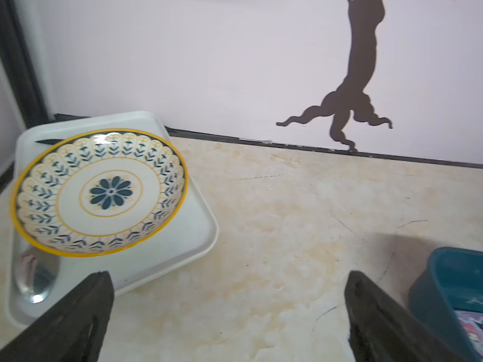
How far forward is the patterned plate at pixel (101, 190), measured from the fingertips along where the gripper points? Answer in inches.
8.4in

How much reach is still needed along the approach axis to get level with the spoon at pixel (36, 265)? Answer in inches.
4.5in

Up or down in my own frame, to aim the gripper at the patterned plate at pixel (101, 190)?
down

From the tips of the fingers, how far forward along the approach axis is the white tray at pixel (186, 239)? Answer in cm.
16.6cm

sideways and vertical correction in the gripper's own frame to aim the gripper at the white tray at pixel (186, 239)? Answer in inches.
left 1.7in; down 5.9in

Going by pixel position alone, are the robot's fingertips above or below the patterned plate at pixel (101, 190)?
below

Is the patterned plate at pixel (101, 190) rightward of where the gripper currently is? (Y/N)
N

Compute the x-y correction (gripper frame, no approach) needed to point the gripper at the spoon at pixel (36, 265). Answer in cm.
left 19.1cm; down 13.2cm

